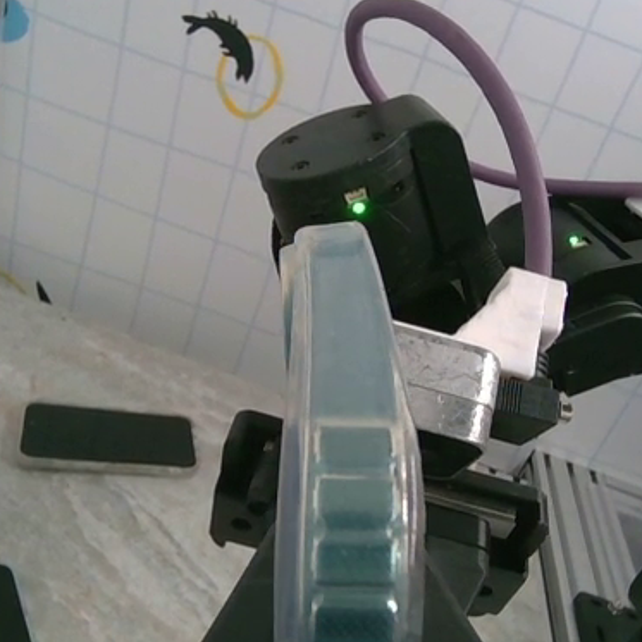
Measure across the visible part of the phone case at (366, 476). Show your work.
Physical size ≈ 1.3 cm
Edges: (279, 476), (422, 476)
Size in pixels = 422 - 279 = 143 px
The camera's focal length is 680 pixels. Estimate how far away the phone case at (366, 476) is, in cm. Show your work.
Distance from the camera = focal length × physical size / size in pixels = 680 × 1.3 / 143 = 6.2 cm
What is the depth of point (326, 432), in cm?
6.2
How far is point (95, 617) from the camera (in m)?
0.451
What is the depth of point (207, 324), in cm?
80.3
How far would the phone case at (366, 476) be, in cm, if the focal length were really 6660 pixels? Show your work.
Distance from the camera = focal length × physical size / size in pixels = 6660 × 1.3 / 143 = 60.5 cm
